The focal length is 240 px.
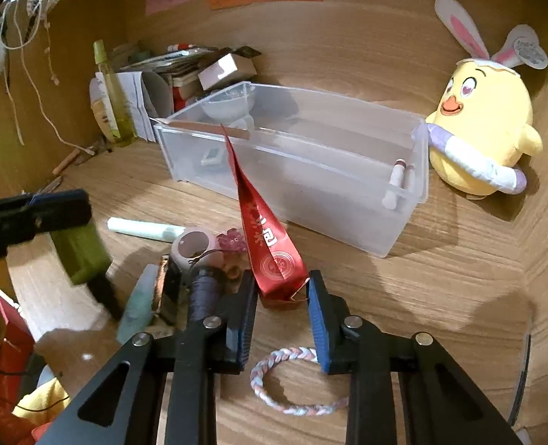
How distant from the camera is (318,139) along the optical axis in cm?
31.2

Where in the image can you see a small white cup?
(196, 248)

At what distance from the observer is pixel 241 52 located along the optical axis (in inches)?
12.12

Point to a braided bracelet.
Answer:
(295, 382)

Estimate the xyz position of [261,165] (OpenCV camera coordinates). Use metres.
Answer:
(-0.010, -0.045, 0.181)

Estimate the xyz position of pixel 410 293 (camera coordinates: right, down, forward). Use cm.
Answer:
(10.8, 5.7, 15.8)

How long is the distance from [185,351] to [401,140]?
29.8 cm

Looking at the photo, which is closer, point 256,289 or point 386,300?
point 256,289

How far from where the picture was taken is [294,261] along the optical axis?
0.111 meters

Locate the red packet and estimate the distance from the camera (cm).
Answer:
(264,233), 11.9 cm

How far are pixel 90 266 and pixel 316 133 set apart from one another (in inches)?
11.93

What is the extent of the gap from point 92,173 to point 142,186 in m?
0.157

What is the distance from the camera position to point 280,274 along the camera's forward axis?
0.107m

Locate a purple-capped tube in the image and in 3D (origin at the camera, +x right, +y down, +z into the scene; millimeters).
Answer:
(203, 294), at (-45, 46, 142)

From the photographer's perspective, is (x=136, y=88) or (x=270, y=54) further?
(x=270, y=54)

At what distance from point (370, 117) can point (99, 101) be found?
18.11 inches

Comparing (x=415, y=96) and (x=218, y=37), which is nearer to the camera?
(x=415, y=96)

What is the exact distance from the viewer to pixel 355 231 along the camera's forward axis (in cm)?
17.9

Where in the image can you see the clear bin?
[314,168]

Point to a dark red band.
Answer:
[399,162]

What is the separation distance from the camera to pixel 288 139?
32.0 centimetres

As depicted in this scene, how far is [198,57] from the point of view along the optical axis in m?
0.299

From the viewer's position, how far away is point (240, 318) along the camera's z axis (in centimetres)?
8.2
